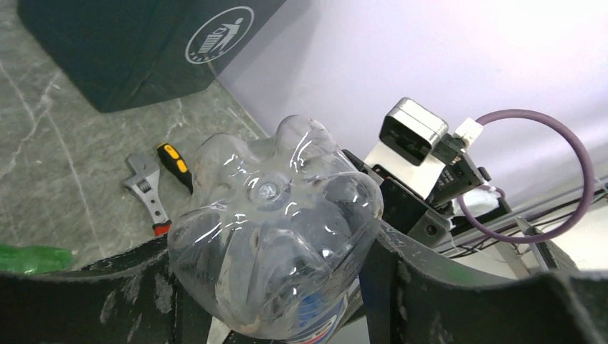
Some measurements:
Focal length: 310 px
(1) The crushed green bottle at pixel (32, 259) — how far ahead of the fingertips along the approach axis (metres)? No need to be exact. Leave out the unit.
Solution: 0.04
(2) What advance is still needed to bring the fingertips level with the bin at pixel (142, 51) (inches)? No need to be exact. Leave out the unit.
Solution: 12
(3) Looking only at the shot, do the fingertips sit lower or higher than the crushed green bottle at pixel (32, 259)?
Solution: higher
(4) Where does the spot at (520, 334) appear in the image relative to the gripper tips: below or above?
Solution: below
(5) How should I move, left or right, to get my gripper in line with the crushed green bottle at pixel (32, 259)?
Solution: left
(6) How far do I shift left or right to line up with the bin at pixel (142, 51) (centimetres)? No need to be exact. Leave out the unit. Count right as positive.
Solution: -21
